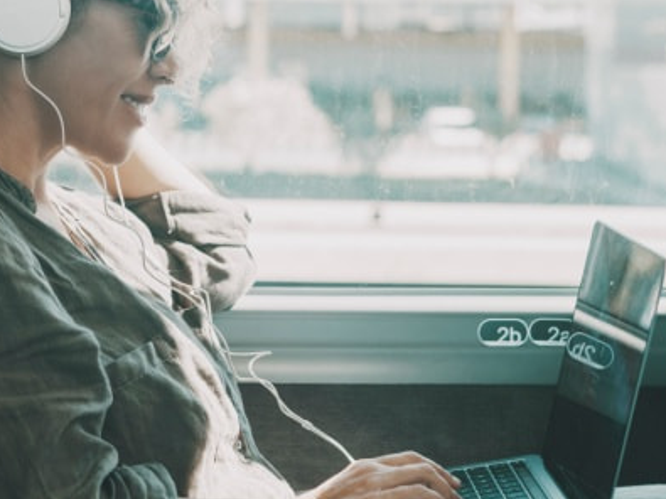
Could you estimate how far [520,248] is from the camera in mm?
1919

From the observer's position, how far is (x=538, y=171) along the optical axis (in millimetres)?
1902

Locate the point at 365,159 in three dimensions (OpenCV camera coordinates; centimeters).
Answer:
(5, -13, 187)

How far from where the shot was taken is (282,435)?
70.7 inches

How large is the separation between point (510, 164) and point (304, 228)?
318mm

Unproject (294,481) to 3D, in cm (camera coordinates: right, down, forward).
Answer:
(-6, 33, 181)

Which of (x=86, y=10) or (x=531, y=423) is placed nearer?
(x=86, y=10)

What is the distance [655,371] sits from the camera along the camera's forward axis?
1.85 m

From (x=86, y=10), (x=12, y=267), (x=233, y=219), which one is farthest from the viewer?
(x=233, y=219)

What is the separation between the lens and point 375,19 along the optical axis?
72.3 inches

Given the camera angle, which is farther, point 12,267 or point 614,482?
point 614,482

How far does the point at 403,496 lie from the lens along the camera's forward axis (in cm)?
119

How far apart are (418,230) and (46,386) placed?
98cm

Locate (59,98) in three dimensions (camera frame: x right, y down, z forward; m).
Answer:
(-0.27, -0.15, 1.23)

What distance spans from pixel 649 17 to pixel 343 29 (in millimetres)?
451

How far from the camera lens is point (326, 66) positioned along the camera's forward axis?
6.07 ft

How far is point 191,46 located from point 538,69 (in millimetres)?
649

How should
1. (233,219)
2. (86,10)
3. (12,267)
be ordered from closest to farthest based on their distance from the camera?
(12,267)
(86,10)
(233,219)

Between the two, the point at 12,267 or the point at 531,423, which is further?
the point at 531,423

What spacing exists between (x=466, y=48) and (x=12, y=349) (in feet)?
3.45

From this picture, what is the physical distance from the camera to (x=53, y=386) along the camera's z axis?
1.00 meters

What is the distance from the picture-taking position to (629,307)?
1.37 meters

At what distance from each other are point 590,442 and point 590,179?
1.97ft
